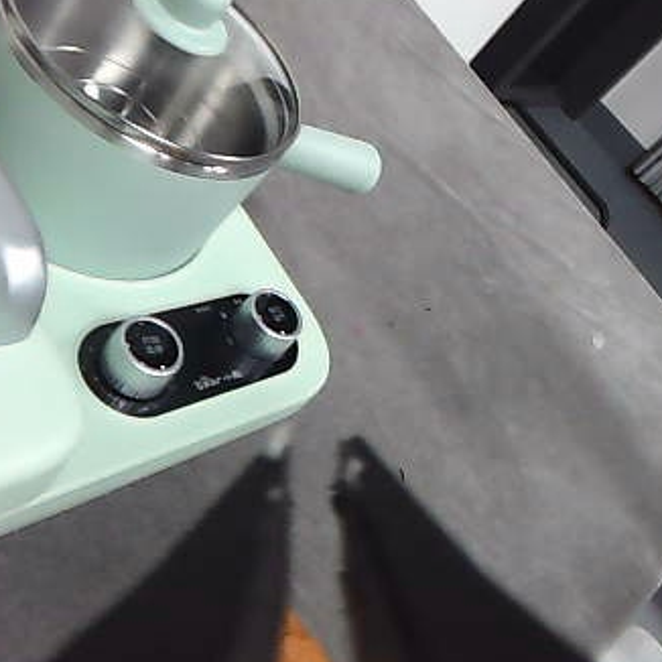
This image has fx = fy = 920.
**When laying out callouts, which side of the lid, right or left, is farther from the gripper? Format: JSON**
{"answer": "left"}

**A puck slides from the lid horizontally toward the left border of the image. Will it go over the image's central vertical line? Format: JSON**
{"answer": "no"}

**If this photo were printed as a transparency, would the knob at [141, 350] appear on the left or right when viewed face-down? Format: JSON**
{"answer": "right"}

